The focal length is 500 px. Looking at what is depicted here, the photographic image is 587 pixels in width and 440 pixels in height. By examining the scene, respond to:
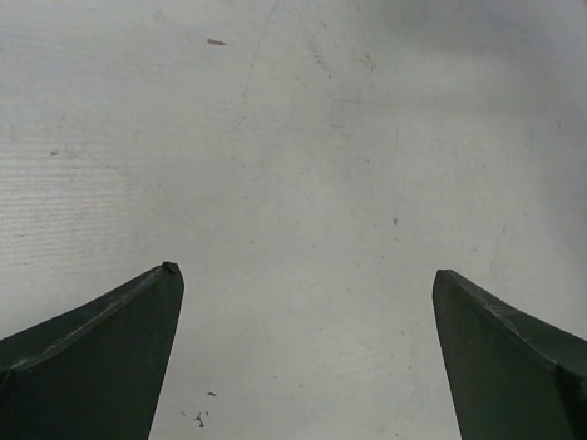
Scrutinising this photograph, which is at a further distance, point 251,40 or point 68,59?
point 251,40

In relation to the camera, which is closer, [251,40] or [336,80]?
[251,40]

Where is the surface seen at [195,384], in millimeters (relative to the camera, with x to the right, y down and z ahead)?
(-59, 98, 298)

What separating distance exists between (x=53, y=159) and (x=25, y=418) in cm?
22.4

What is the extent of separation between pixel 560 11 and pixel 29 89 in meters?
0.528

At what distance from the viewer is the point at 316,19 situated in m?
0.364

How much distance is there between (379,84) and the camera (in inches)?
15.27

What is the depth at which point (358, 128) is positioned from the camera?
0.374 metres

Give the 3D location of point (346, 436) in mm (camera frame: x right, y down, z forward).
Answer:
(38, 153, 345)

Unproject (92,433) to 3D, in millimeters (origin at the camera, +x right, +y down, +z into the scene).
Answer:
(-39, 41, 97)

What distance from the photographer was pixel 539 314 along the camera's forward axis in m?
0.461

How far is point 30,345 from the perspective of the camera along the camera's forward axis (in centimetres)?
9.0

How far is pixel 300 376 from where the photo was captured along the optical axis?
332 millimetres

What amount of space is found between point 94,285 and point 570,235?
1.490 ft

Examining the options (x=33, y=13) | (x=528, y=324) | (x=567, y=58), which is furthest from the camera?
(x=567, y=58)

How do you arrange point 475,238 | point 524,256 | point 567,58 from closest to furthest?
point 475,238, point 524,256, point 567,58

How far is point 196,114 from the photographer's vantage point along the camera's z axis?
313 mm

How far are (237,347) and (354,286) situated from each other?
0.320 ft

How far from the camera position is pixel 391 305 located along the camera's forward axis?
37.5 cm

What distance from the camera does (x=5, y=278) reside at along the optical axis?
257mm

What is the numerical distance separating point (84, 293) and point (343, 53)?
9.69 inches

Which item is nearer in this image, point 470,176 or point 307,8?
point 307,8

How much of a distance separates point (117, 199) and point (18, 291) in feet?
0.225
